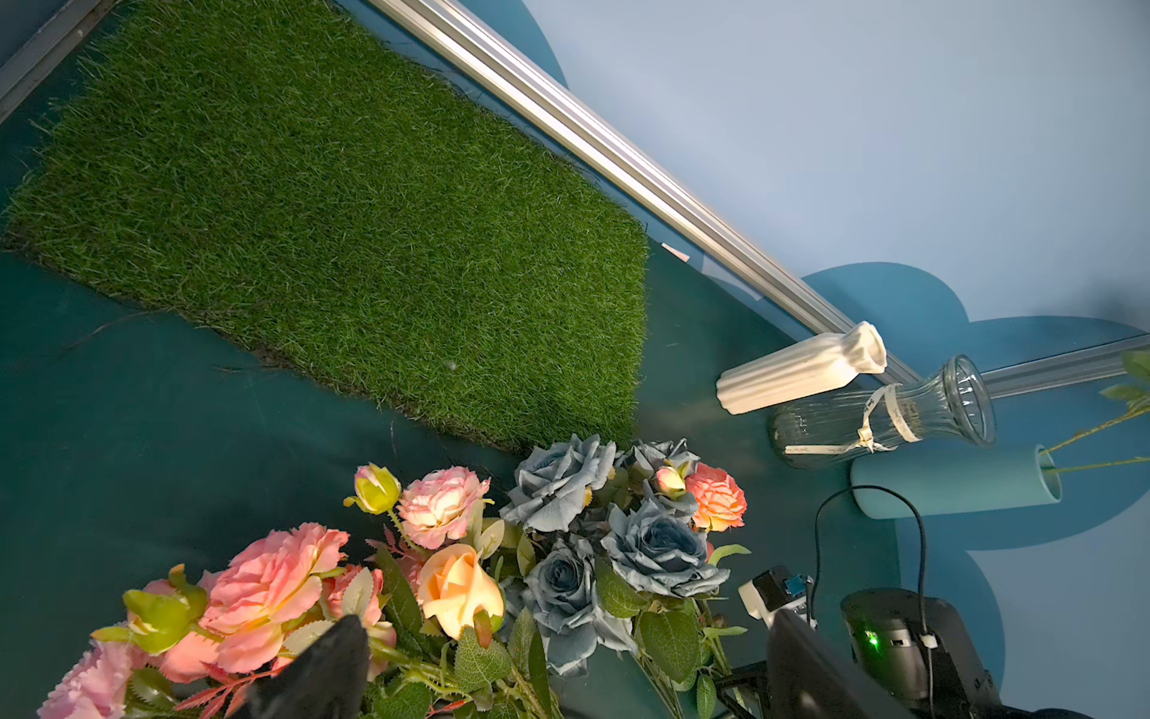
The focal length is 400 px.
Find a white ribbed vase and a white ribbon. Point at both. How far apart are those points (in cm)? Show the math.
White ribbed vase: at (820, 363), depth: about 42.6 cm
White ribbon: at (884, 393), depth: about 47.2 cm
Difference across the image: about 10.8 cm
Depth difference = 47.2 - 42.6 = 4.6 cm
Total distance = sqrt(difference across the image^2 + depth difference^2) = sqrt(10.8^2 + 4.6^2) = 11.7 cm
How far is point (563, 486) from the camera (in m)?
0.295
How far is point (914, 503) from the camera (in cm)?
58.4
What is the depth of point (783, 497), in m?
0.561
